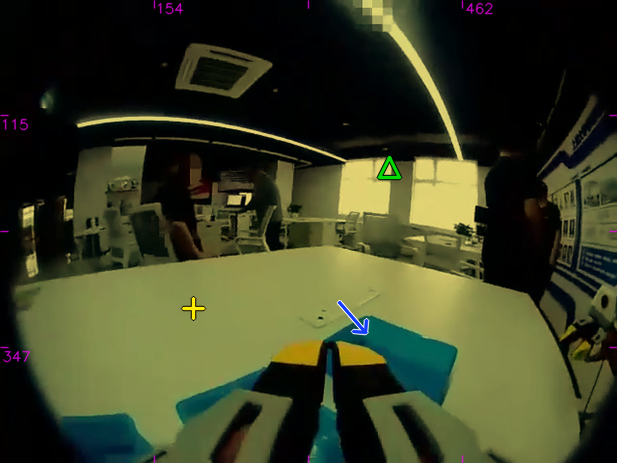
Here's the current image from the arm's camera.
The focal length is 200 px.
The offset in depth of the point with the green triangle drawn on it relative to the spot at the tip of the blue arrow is 168.5 inches.
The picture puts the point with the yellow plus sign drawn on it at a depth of 14.6 inches.
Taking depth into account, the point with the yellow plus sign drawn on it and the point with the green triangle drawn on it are 203.2 inches apart.
